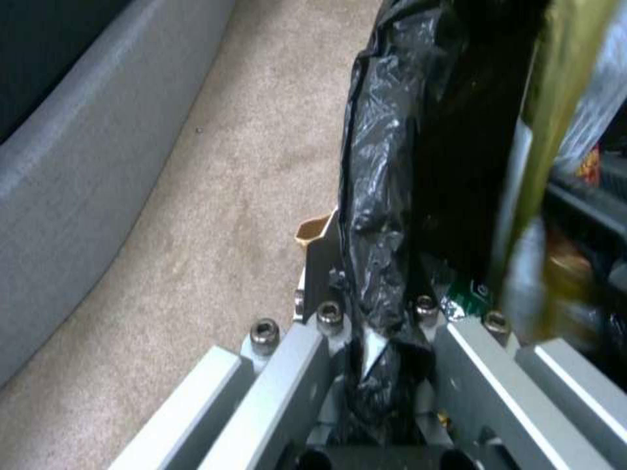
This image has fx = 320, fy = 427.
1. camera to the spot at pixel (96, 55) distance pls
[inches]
About 16.8 in
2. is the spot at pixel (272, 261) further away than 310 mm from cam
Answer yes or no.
Yes
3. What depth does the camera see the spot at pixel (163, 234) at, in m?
About 0.530 m
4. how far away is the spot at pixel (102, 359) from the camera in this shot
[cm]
About 44.7 cm
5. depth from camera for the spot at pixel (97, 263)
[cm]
About 48.7 cm
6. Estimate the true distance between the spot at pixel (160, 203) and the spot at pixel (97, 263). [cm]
About 12.1 cm
